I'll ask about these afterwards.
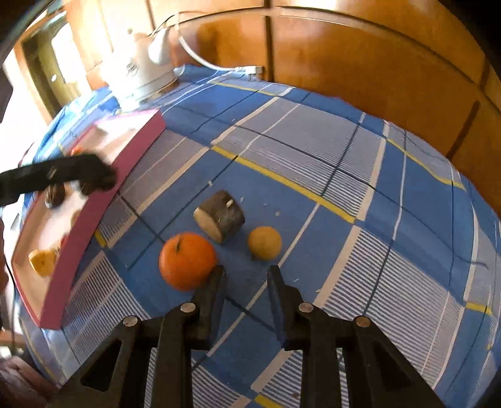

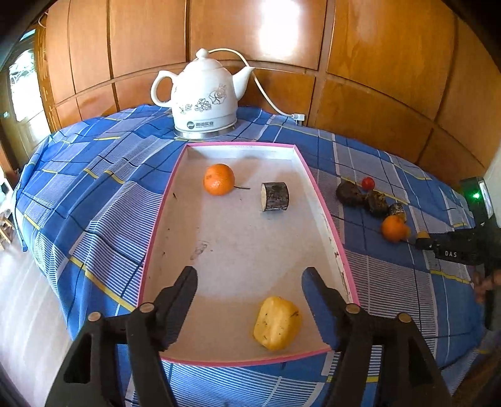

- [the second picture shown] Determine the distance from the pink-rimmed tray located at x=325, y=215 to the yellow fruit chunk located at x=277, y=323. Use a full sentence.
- The vector from the pink-rimmed tray located at x=325, y=215 to the yellow fruit chunk located at x=277, y=323 has a length of 13.2 centimeters.
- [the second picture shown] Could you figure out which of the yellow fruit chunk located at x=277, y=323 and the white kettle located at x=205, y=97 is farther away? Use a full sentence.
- Comparing the white kettle located at x=205, y=97 and the yellow fruit chunk located at x=277, y=323, the more distant object is the white kettle.
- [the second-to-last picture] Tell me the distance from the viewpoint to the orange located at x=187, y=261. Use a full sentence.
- The estimated depth of the orange located at x=187, y=261 from the camera is 10.8 centimeters.
